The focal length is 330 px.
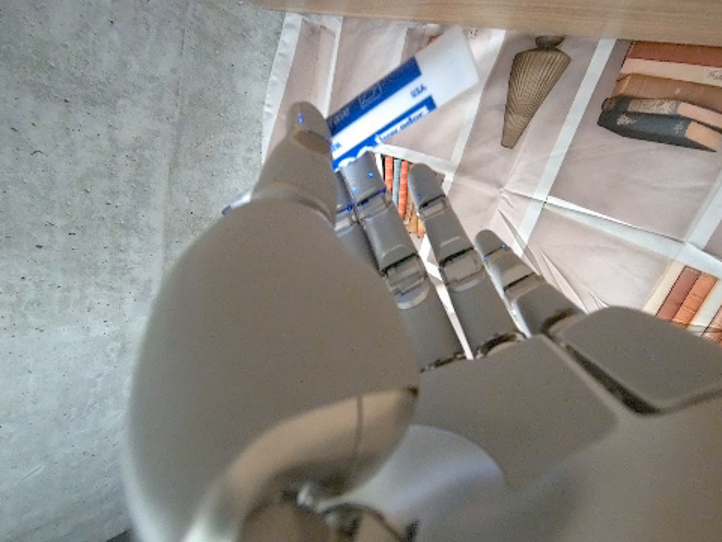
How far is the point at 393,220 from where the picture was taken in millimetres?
138

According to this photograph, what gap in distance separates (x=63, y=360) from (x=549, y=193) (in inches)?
43.98

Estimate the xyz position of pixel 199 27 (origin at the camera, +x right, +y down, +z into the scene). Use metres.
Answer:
(-0.349, -0.491, 0.799)

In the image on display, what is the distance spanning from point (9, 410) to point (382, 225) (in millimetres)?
1141

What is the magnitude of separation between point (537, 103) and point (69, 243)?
3.139 feet

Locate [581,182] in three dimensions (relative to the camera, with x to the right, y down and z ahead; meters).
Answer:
(0.278, -0.102, 0.393)

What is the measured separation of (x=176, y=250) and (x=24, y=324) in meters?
0.319

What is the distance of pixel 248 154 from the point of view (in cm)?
97.4

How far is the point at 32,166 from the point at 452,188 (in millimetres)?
799

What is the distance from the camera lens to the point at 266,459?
40 millimetres

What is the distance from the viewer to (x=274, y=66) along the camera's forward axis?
0.822 m

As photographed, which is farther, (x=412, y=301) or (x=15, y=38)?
(x=15, y=38)

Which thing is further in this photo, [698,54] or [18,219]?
[18,219]

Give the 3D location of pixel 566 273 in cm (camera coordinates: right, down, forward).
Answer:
(26.9, 0.3, 40.8)

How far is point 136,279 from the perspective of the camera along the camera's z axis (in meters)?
0.925

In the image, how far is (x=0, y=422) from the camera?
0.872 meters

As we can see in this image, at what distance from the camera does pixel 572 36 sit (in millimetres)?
397

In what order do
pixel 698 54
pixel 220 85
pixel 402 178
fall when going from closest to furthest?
pixel 698 54 < pixel 402 178 < pixel 220 85

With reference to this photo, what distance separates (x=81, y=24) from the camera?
69.4cm

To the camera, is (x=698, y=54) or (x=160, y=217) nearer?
(x=698, y=54)

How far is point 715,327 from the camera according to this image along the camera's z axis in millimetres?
304

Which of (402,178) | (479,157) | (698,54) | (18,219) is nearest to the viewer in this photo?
(698,54)

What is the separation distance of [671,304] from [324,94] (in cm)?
71.4
